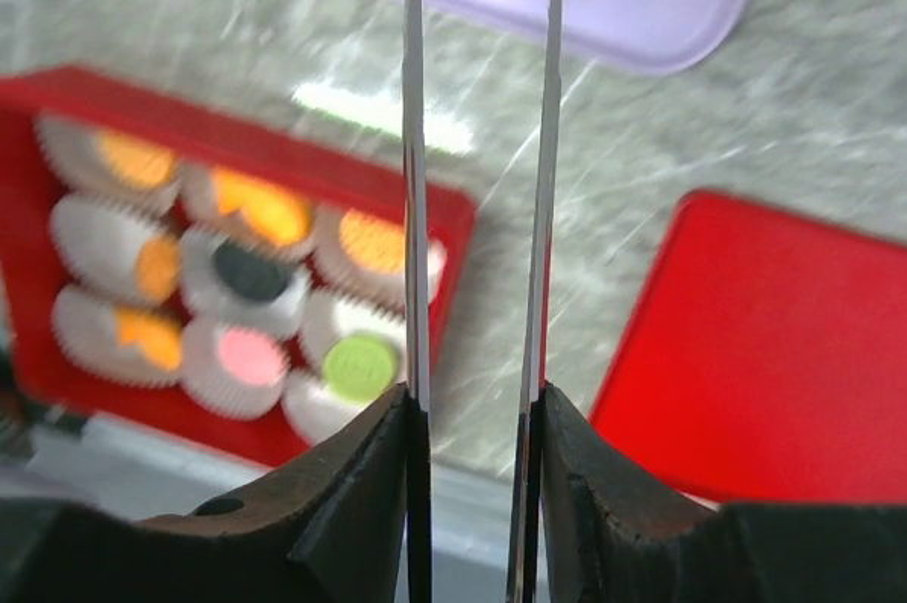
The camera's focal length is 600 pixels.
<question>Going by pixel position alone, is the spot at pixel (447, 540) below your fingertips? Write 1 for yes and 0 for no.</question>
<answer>1</answer>
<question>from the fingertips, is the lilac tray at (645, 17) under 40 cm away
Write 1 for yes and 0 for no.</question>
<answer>1</answer>
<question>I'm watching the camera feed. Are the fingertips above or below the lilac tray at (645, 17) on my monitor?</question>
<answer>below</answer>
